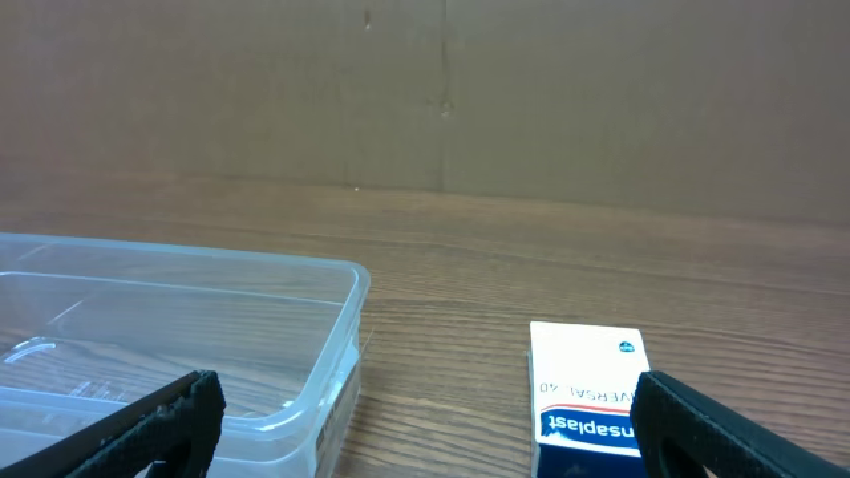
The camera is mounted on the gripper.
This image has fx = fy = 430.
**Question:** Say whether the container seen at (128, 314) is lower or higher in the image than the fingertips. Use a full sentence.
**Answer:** The container seen at (128, 314) is higher in the image.

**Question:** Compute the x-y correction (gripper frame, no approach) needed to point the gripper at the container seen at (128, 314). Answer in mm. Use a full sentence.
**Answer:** To line the gripper up with the container seen at (128, 314) in its own frame, it should move 246 mm left and 135 mm down.

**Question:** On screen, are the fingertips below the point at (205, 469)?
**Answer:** Nope.

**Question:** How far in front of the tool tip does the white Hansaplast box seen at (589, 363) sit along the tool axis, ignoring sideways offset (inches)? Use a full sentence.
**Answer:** The forward distance from the fingertips along the tool axis to the white Hansaplast box seen at (589, 363) is 6.3 in.

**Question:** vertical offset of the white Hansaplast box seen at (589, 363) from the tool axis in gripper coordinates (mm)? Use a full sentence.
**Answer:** The gripper's vertical error to the white Hansaplast box seen at (589, 363), expressed in its own frame, is 129 mm down.

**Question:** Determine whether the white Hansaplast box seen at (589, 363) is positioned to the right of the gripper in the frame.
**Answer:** Yep

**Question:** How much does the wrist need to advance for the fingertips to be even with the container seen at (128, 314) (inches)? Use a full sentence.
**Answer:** The forward offset of the container seen at (128, 314) from the gripper's fingertips along the approach axis is 8.8 in.

